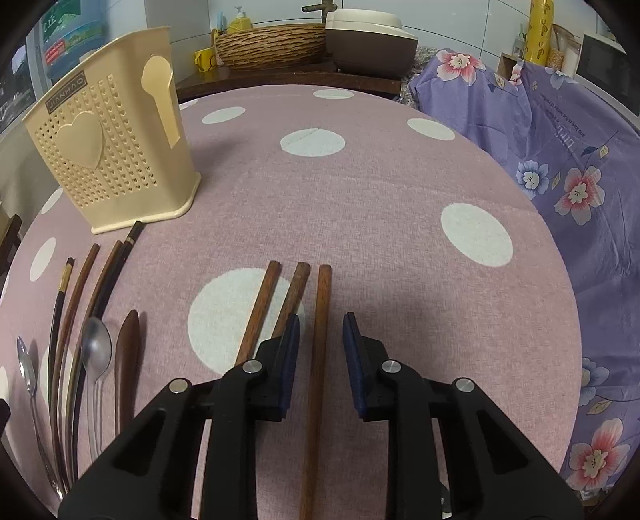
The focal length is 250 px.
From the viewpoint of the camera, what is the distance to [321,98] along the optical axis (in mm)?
351

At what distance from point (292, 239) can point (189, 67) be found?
1.06 m

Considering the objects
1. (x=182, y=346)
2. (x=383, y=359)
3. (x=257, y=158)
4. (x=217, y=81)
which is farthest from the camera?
(x=217, y=81)

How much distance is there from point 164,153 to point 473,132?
64.2cm

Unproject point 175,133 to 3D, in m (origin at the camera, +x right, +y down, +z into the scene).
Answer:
(-0.119, -0.102, 0.157)

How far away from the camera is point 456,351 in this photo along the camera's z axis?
0.392 ft

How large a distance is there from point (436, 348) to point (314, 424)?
0.08 m

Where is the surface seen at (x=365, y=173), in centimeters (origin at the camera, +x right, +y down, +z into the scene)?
(4.1, -7.8, 21.5)

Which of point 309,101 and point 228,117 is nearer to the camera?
point 228,117

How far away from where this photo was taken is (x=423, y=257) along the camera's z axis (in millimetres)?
159

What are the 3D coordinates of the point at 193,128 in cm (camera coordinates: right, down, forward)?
(-19.5, -19.9, 30.1)

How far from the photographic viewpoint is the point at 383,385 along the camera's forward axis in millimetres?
71

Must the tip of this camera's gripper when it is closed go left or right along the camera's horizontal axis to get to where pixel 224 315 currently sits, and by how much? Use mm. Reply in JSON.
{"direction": "left", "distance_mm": 58}

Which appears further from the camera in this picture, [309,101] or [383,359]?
[309,101]

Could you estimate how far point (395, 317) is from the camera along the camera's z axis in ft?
0.44

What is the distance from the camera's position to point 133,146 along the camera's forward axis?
12.3cm

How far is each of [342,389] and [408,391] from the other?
57 mm

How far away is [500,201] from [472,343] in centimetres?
16.7

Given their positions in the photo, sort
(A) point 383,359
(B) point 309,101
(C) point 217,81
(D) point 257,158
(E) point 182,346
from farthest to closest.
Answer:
(C) point 217,81 > (B) point 309,101 > (D) point 257,158 > (E) point 182,346 > (A) point 383,359

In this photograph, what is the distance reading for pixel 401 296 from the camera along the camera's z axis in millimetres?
142

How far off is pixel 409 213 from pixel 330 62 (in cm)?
71.5

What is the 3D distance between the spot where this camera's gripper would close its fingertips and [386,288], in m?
0.04

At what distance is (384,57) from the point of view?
0.42 metres

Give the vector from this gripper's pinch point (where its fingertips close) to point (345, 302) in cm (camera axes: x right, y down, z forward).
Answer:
(1.3, -1.1, 1.1)

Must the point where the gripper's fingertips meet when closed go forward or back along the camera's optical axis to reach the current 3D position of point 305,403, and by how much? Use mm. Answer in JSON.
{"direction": "back", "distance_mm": 23}

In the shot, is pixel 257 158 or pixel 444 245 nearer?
pixel 444 245

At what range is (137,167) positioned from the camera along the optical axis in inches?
5.40
